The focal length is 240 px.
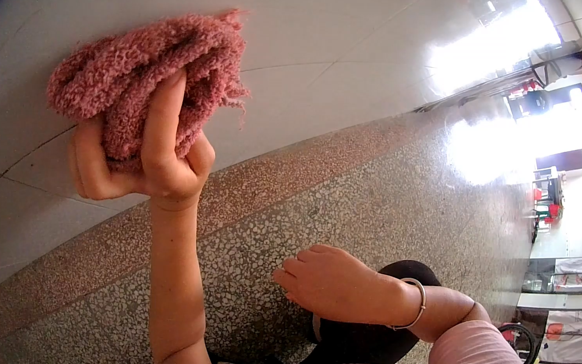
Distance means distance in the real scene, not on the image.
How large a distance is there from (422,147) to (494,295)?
5.840 ft

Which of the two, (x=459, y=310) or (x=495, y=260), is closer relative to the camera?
(x=459, y=310)

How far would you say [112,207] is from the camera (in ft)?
1.457

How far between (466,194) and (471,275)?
54.7 centimetres

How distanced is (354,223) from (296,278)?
0.543m

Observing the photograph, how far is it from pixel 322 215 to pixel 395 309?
1.676 ft

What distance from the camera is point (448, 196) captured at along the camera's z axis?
3.584 ft

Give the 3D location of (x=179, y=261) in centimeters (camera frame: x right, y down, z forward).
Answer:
(-11.0, 7.6, 20.9)

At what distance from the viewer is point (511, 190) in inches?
77.87

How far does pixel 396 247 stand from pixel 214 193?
2.253ft

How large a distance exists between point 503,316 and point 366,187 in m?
2.820

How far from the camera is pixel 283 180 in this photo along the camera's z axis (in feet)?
2.180

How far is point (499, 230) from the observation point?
5.096 feet

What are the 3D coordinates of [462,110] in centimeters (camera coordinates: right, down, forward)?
(134.8, -60.2, 150.2)

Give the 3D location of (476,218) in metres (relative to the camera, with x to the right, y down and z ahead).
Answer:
(1.248, 0.224, 1.261)

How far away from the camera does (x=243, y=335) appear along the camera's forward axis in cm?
53.9

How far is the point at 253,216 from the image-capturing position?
2.016 ft

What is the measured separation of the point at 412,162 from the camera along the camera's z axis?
0.954m

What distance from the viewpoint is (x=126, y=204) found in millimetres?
462
